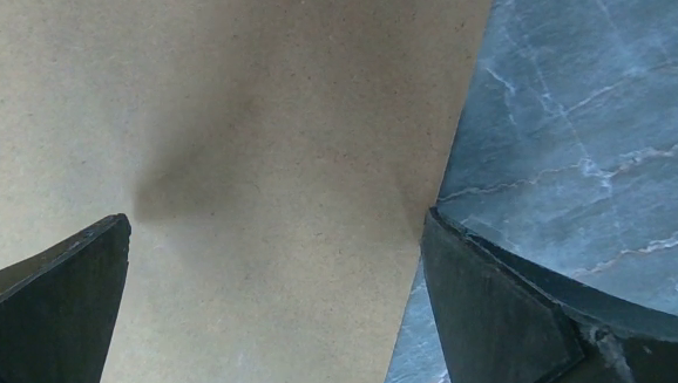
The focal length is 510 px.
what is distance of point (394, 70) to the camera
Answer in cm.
14 cm

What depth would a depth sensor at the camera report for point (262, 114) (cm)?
14 cm

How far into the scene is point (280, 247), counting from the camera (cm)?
16 cm

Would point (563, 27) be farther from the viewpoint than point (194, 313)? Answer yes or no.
no

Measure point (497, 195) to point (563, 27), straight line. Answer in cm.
5 cm

